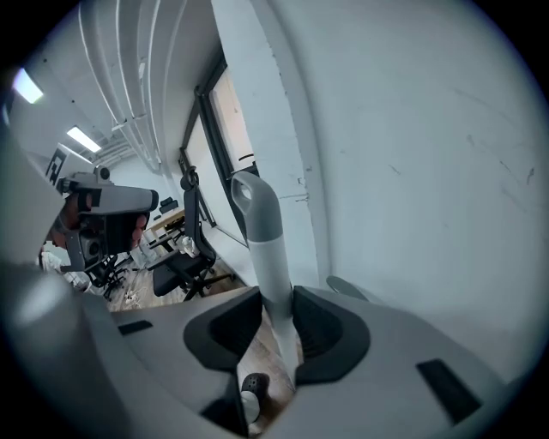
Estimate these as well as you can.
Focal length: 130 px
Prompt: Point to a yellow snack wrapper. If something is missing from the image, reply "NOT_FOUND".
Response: NOT_FOUND

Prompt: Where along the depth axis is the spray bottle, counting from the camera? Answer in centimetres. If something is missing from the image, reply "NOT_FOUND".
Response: NOT_FOUND

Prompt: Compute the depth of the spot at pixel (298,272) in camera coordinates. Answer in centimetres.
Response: 30.7 centimeters

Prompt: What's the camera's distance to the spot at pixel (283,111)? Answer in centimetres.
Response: 14.3 centimeters

